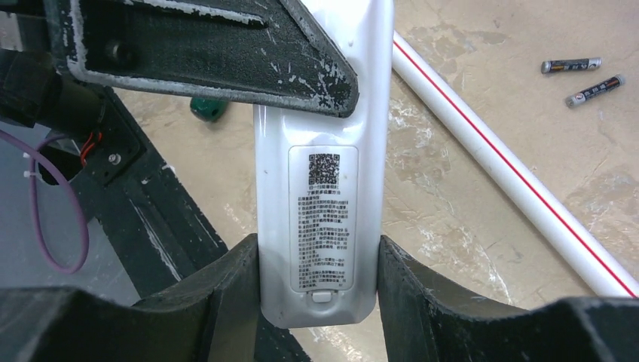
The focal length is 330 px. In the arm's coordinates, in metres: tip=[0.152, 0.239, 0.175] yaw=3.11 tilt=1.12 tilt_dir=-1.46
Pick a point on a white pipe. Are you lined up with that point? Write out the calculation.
White pipe: at (591, 260)
Spot straight below the gripper: (321, 243)
Offset right in the image ≈ 0.159 m
Offset up in the image ≈ -0.002 m
Image right, in the arm's axes = (cos(yaw), sin(yaw)) = (cos(3.11), sin(3.11)) = (-1.000, 0.032)
Image up, in the arm's axes = (-sin(yaw), cos(yaw)) = (-0.032, -1.000)
Move = offset right × image right + offset up × image up = 0.159 × (-1.000, 0.032) + (-0.002) × (-0.032, -1.000) = (-0.159, 0.007) m
New position = tip + move = (0.152, 0.239) + (-0.159, 0.007) = (-0.007, 0.246) m
Length of the move = √((-0.159)² + 0.007²) = 0.159 m
Lined up (within 0.02 m)? 0.159 ≥ 0.02, so no
